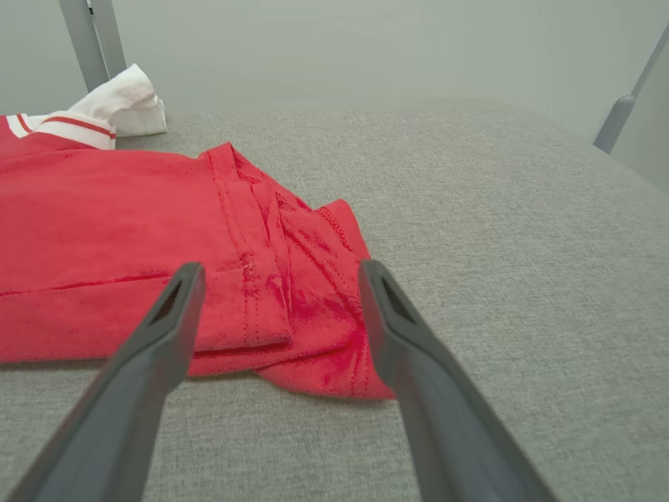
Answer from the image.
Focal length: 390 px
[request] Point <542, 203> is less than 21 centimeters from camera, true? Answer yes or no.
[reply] no
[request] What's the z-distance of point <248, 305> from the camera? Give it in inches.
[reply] About 6.2 inches from the camera.
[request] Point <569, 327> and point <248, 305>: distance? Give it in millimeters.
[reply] Straight line: 152 millimeters.
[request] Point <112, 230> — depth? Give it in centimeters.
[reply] 17.3 centimeters.
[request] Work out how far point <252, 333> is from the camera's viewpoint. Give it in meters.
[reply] About 0.154 meters from the camera.
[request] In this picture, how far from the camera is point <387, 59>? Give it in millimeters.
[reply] Around 679 millimeters.
